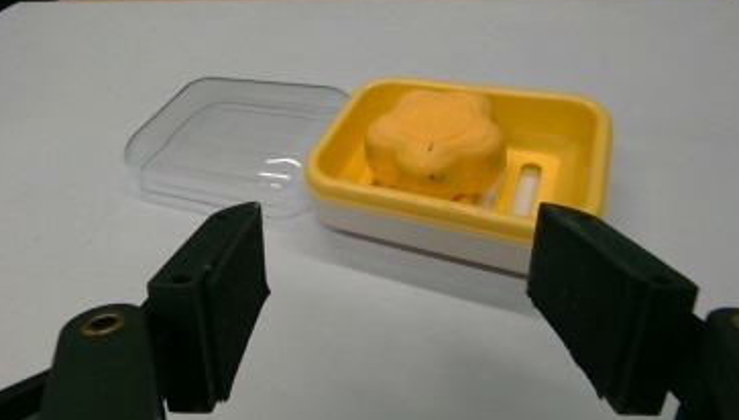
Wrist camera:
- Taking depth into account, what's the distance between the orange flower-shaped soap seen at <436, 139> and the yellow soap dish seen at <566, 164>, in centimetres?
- approximately 7.5 centimetres
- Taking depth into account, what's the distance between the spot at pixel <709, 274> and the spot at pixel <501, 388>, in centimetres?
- approximately 10.2 centimetres
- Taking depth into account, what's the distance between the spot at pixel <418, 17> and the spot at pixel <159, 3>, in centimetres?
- approximately 30.1 centimetres
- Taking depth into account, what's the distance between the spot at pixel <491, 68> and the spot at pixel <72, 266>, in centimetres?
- approximately 28.7 centimetres
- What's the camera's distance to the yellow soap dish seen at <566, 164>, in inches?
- approximately 8.6 inches
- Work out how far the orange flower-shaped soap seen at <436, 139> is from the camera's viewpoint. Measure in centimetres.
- approximately 19.0 centimetres
